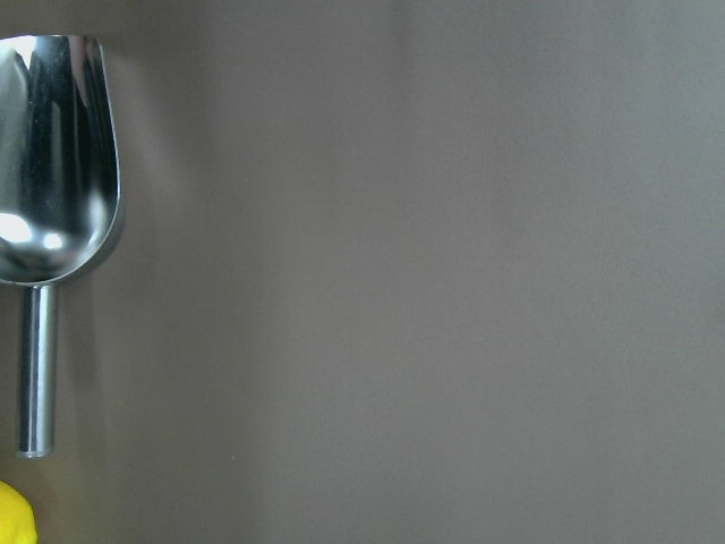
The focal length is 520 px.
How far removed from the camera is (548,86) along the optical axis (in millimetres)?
315

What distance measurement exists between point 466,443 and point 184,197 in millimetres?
241

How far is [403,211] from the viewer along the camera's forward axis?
0.326 meters

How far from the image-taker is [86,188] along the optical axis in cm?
30.9

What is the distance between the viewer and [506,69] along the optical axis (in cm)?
31.4

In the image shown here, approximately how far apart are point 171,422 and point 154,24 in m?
0.250

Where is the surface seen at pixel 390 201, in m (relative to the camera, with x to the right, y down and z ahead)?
(0.016, -0.043, 0.325)

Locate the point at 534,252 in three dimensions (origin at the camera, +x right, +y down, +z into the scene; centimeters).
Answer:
(10.6, -1.1, 32.8)

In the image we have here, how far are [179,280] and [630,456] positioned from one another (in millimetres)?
315

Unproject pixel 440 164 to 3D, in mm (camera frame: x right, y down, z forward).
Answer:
(47, -65, 322)

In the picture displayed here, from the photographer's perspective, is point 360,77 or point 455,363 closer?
point 360,77

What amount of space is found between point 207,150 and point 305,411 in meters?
0.178

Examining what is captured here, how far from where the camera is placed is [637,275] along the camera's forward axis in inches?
12.96

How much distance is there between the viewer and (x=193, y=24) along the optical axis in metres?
0.313

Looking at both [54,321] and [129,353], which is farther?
[129,353]

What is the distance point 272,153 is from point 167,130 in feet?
0.216

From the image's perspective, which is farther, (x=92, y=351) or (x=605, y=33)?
(x=92, y=351)

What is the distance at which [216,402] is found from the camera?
34.4 centimetres

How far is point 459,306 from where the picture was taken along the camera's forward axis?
0.333m

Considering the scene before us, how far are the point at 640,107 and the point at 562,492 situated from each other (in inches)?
9.89

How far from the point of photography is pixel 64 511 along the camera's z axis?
1.167ft
